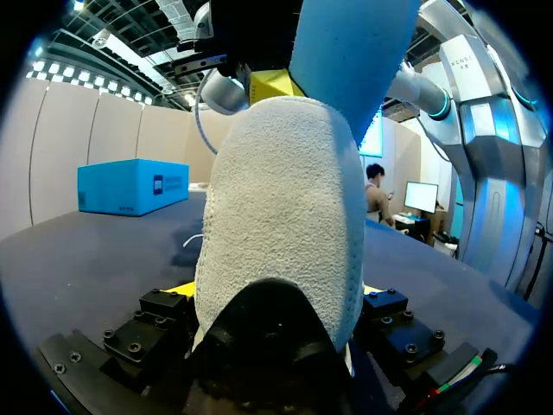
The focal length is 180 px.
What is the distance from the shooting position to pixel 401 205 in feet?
7.266

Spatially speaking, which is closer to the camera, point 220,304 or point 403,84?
point 220,304

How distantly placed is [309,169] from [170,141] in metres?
2.852

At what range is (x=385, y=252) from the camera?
0.255 metres

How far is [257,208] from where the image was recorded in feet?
0.171

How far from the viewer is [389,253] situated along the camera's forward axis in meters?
0.251

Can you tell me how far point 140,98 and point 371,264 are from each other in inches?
259.76

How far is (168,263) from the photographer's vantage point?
0.181m

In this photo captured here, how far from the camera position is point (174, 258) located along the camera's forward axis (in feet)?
0.637

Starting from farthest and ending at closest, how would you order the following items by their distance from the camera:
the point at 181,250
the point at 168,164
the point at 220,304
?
the point at 168,164, the point at 181,250, the point at 220,304

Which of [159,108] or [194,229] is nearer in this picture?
[194,229]

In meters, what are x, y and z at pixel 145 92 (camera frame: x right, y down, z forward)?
(-4.013, -3.716, 3.665)

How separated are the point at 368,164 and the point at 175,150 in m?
2.637

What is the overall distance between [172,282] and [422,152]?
11.237ft

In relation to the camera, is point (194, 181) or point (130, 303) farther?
point (194, 181)

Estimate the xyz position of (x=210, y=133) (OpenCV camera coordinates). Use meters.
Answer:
(-0.937, -1.136, 2.368)

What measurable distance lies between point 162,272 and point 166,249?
0.065 m

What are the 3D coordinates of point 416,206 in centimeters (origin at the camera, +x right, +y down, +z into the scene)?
(194.7, -7.8, 197.5)

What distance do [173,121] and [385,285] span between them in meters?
2.944

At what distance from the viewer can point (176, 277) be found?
6.19 inches

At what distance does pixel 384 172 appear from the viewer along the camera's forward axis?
1795 mm

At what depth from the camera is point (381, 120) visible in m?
1.467

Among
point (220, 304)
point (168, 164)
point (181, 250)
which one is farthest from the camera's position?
point (168, 164)
